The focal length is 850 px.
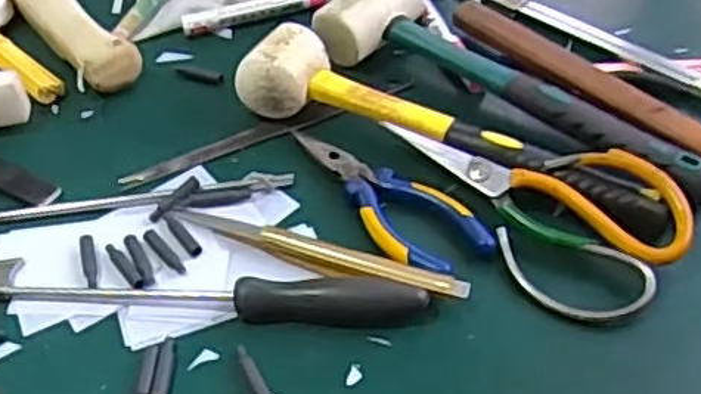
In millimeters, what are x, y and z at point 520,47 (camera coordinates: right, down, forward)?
(119, -104, 601)

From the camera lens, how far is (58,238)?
1.678ft

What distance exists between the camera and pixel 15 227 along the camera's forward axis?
0.53m

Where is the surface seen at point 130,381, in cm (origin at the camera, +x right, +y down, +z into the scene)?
(-11.7, 9.8, 44.5)

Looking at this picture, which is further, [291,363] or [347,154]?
[347,154]

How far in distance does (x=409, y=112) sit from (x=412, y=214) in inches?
2.81

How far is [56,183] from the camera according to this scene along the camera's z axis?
1.798 ft

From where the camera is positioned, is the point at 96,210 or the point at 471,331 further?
the point at 96,210

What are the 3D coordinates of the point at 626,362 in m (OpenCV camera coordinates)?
(0.141, 0.085, 0.440)

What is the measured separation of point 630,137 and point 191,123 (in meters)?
0.29

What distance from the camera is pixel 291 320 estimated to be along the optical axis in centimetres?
46.6

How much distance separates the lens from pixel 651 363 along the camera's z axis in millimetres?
440

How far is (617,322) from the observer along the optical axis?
0.46m

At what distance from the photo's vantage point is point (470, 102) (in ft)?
1.91

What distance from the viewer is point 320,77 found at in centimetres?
56.6

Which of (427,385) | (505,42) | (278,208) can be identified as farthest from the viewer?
(505,42)

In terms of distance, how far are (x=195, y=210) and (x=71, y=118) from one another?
0.465ft

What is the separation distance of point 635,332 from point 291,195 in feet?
0.71

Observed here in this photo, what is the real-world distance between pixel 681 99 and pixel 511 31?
0.12m

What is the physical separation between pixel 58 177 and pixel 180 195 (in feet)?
0.29

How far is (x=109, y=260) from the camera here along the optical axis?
0.49 meters

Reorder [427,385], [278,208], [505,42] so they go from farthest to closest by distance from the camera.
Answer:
1. [505,42]
2. [278,208]
3. [427,385]
